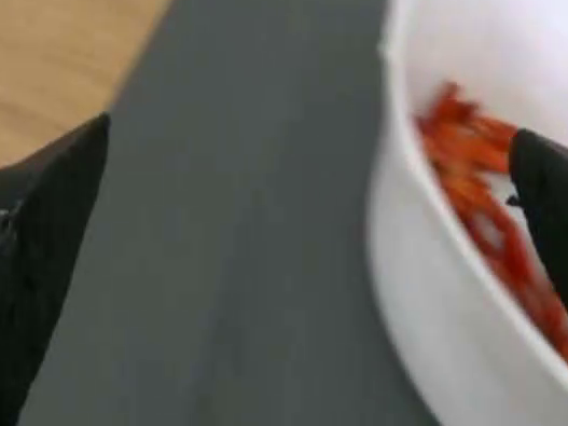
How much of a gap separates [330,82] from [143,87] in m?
0.117

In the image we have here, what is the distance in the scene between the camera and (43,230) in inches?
3.78

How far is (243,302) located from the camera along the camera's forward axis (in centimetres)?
25.1

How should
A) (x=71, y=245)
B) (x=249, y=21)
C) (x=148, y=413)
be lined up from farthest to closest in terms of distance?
(x=249, y=21), (x=148, y=413), (x=71, y=245)

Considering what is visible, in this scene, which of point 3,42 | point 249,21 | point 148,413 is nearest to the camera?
point 148,413

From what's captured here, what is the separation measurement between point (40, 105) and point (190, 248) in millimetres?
106

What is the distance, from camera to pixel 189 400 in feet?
0.741

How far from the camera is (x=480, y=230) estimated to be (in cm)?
27.5

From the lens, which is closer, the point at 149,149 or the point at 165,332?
the point at 165,332

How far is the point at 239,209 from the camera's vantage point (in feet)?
0.902

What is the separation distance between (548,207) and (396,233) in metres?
0.110

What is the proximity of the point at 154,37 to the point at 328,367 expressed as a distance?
0.602 feet

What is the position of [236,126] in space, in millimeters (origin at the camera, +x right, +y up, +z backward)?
(-27, 38, -300)

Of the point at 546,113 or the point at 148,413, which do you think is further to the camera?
the point at 546,113

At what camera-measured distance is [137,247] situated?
0.252 metres

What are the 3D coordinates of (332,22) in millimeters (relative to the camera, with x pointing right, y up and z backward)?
(34, 102, -364)

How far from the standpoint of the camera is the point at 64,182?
0.103 meters

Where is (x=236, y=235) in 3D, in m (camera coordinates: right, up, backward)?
(-0.024, -0.008, -0.267)

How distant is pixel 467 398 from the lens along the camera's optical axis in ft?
0.697

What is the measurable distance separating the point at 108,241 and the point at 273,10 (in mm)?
175

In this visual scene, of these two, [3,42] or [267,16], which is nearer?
[3,42]

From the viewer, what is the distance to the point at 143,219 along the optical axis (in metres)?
0.259

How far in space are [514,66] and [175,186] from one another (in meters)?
0.194
